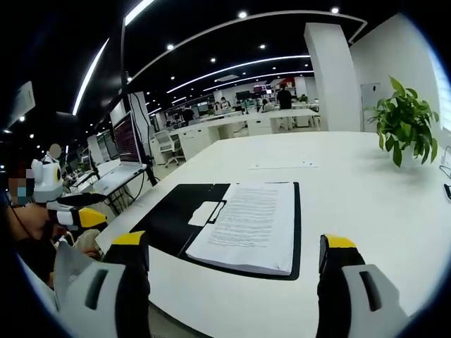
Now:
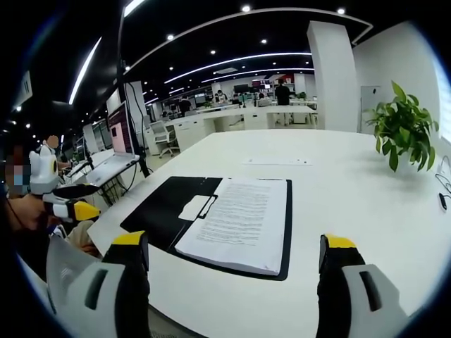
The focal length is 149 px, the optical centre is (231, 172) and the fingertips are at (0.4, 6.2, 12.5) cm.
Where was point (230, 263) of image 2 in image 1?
[242, 265]
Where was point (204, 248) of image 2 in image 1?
[215, 251]
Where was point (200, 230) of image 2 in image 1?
[211, 235]
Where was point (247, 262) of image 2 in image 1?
[258, 263]
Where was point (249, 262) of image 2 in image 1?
[260, 263]
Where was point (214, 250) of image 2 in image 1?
[225, 253]
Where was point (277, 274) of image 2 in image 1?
[289, 274]
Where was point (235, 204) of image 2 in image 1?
[244, 208]
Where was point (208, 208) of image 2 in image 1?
[217, 213]
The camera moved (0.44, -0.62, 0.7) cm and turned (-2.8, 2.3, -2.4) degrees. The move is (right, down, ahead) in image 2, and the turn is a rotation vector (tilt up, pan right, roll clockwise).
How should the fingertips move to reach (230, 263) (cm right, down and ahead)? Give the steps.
Same point in image 1: (242, 265)
Lens distortion: too large to triangulate
Depth ~ 23.0 cm
Right of the camera ~ -0.1 cm
Down from the camera ~ 16.1 cm
Offset = (right, down, depth) - fingertips = (-0.1, 16.1, 23.0) - (0.4, 6.2, 12.5) = (-0.5, 9.9, 10.5) cm
Would the fingertips close on that exact spot? no
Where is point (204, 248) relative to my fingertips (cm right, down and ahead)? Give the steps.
Same point in image 1: (215, 251)
Lens distortion: small
Corrected for the turn = (215, 251) rotated by (2.8, -2.3, 2.4) degrees = (206, 241)
Shift in y = 241 - 248 = -7 px, too small to triangulate
Depth ~ 26.8 cm
Right of the camera ~ -5.4 cm
Down from the camera ~ 15.2 cm
Offset = (right, down, depth) - fingertips = (-5.4, 15.2, 26.8) - (0.4, 6.2, 12.5) = (-5.8, 9.0, 14.3) cm
Would the fingertips close on that exact spot? no
